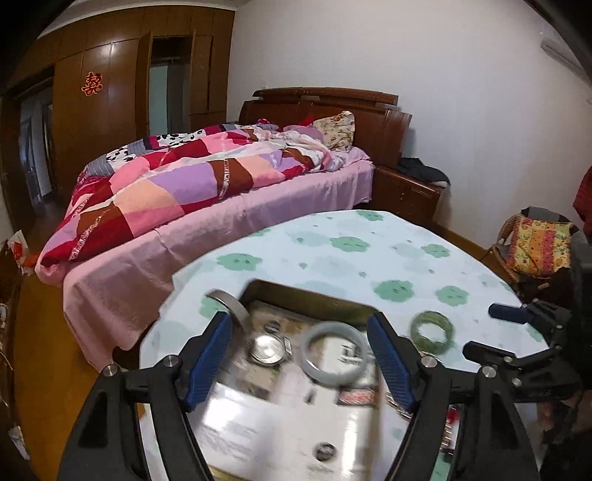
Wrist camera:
Estimate, in the real 3D scene, the distance from the spot at (346, 106) to the spot at (377, 288).
A) 190.1 centimetres
B) 377.3 centimetres
Answer: A
What distance is the metal tin at (307, 296) from the camera at?
A) 24.5 centimetres
B) 13.1 centimetres
C) 7.1 centimetres
D) 3.8 centimetres
Answer: A
what is distance of the silver watch at (268, 346) to the camera
A) 21.9 centimetres
B) 46.7 centimetres
C) 99.3 centimetres
Answer: A
Find the distance between the wooden nightstand at (407, 196) and the camera.
A) 293.0 centimetres
B) 145.9 centimetres
Answer: B
What's the depth to the bed at (185, 192)?
A) 73.7 centimetres
B) 23.9 centimetres
C) 42.0 centimetres
Answer: A
